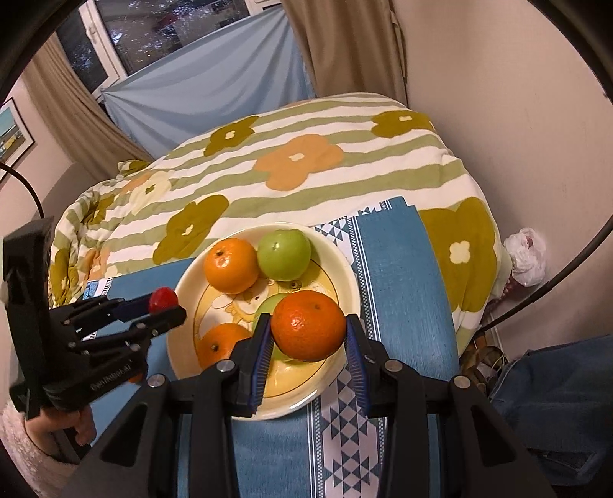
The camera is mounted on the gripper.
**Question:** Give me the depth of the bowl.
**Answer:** Approximately 18.4cm.

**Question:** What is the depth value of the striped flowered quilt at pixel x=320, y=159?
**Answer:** Roughly 66.4cm from the viewpoint.

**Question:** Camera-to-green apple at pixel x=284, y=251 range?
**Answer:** Roughly 21.0cm from the viewpoint.

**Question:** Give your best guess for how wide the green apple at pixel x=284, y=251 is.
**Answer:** About 5.1cm across.

